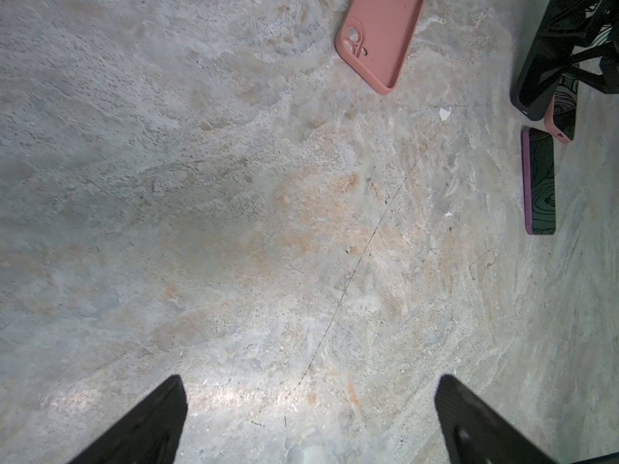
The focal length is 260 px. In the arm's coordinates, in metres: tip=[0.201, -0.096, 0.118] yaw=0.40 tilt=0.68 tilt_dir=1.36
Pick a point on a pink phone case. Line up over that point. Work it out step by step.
Pink phone case: at (375, 34)
Spot straight below the gripper: (242, 323)
Error right in the picture ≈ 0.130 m
Error up in the picture ≈ 0.260 m
Picture right, in the arm's axes = (cos(yaw), sin(yaw)) = (cos(0.40), sin(0.40)) = (0.921, 0.389)
Picture up, in the arm's axes = (-sin(yaw), cos(yaw)) = (-0.389, 0.921)
Move = error right × picture right + error up × picture up = 0.130 × (0.921, 0.389) + 0.260 × (-0.389, 0.921) = (0.019, 0.290) m
Target = tip + move = (0.201, -0.096) + (0.019, 0.290) = (0.220, 0.194) m
Distance to move = √(0.019² + 0.290²) = 0.291 m
Lined up before moving (within 0.02 m)? 0.291 ≥ 0.02, so no
